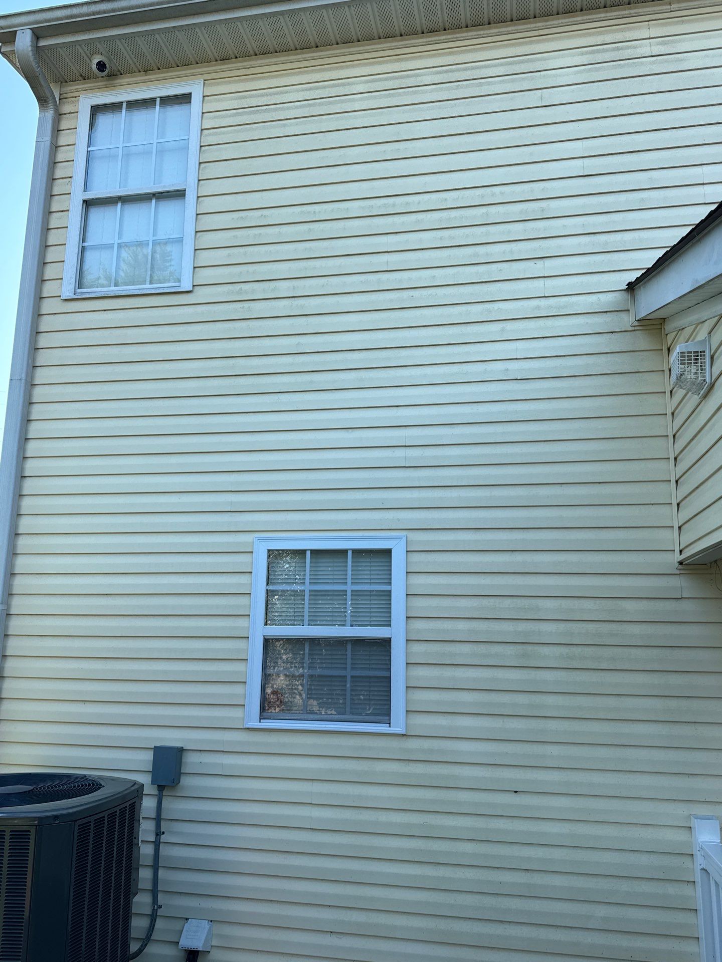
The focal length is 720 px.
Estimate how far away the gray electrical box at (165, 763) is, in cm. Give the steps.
Edge pixels: (167, 745), (167, 786)
Actual size ≈ 20.0 cm
Apparent size = 786 - 745 = 41 px
Distance = focal length × actual size / apparent size = 720 × 20.0 / 41 = 351.2 cm
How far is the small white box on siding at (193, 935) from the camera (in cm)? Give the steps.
Edge pixels: (180, 937), (212, 937)
Actual size ≈ 15.0 cm
Apparent size = 212 - 180 = 32 px
Distance = focal length × actual size / apparent size = 720 × 15.0 / 32 = 337.5 cm
